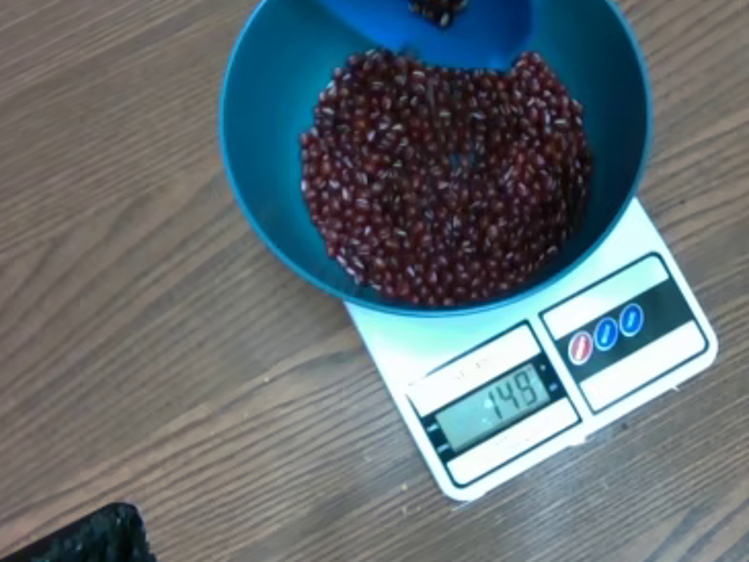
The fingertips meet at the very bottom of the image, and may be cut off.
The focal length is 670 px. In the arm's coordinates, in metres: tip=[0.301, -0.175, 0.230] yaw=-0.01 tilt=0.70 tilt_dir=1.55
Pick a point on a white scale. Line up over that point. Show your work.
White scale: at (518, 376)
Going straight down, the gripper lands at: (467, 492)
Offset right in the picture: about 0.023 m
Offset up in the picture: about 0.054 m
Picture right, in the arm's axes = (cos(yaw), sin(yaw)) = (cos(-0.01), sin(-0.01)) = (1.000, -0.010)
Picture up, in the arm's axes = (-sin(yaw), cos(yaw)) = (0.010, 1.000)
Move = offset right * picture right + offset up * picture up = 0.023 * (1.000, -0.010) + 0.054 * (0.010, 1.000) = (0.024, 0.054) m
Goal = tip + move = (0.301, -0.175) + (0.024, 0.054) = (0.325, -0.121) m
Length of the move = sqrt(0.024^2 + 0.054^2) = 0.059 m
Lined up before moving (within 0.02 m)? 0.059 >= 0.02, so no
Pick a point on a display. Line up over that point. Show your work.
Display: at (489, 409)
Going straight down, the gripper lands at: (467, 492)
Offset right in the picture: about 0.011 m
Offset up in the picture: about 0.039 m
Picture right, in the arm's axes = (cos(yaw), sin(yaw)) = (cos(-0.01), sin(-0.01)) = (1.000, -0.010)
Picture up, in the arm's axes = (-sin(yaw), cos(yaw)) = (0.010, 1.000)
Move = offset right * picture right + offset up * picture up = 0.011 * (1.000, -0.010) + 0.039 * (0.010, 1.000) = (0.011, 0.039) m
Goal = tip + move = (0.301, -0.175) + (0.011, 0.039) = (0.312, -0.136) m
Length of the move = sqrt(0.011^2 + 0.039^2) = 0.041 m
Lined up before moving (within 0.02 m)? 0.041 >= 0.02, so no
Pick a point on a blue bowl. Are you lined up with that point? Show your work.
Blue bowl: at (298, 42)
Going straight down, the gripper lands at: (467, 492)
Offset right in the picture: about -0.076 m
Offset up in the picture: about 0.192 m
Picture right, in the arm's axes = (cos(yaw), sin(yaw)) = (cos(-0.01), sin(-0.01)) = (1.000, -0.010)
Picture up, in the arm's axes = (-sin(yaw), cos(yaw)) = (0.010, 1.000)
Move = offset right * picture right + offset up * picture up = -0.076 * (1.000, -0.010) + 0.192 * (0.010, 1.000) = (-0.074, 0.193) m
Goal = tip + move = (0.301, -0.175) + (-0.074, 0.193) = (0.227, 0.018) m
Length of the move = sqrt((-0.074)^2 + 0.193^2) = 0.207 m
Lined up (within 0.02 m)? 0.207 >= 0.02, so no
